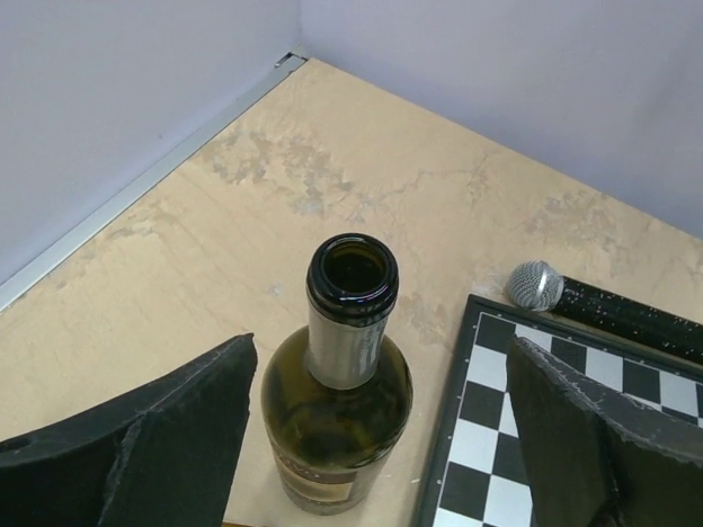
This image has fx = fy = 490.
Locate the bottle with one point.
x=339, y=411
depth from camera for the point at x=686, y=242
Reply in plain English.
From where the picture was taken, the point at x=686, y=242 is about 54.7 centimetres away.
Range to the point at x=225, y=485? Reply in plain English.
From where the picture was taken, the point at x=225, y=485 is about 12.6 centimetres away.
